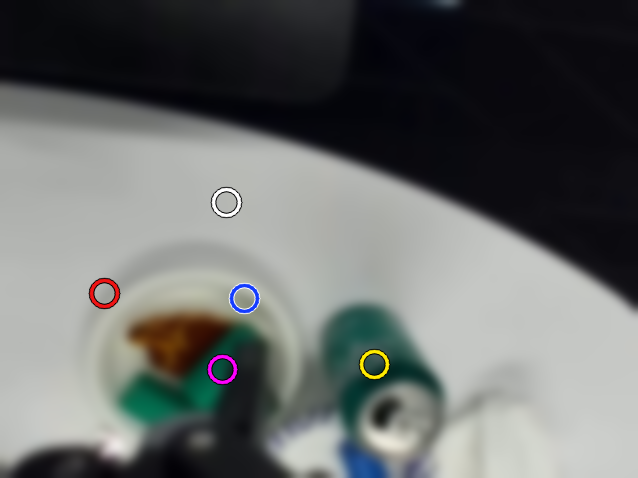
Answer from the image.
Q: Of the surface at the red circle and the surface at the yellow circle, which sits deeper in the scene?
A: The surface at the red circle
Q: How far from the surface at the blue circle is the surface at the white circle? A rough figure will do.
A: 0.07m
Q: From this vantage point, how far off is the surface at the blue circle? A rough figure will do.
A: 0.53m
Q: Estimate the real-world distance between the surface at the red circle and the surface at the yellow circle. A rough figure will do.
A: 0.20m
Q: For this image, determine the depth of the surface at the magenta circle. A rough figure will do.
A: 0.50m
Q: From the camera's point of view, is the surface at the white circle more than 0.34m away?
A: Yes
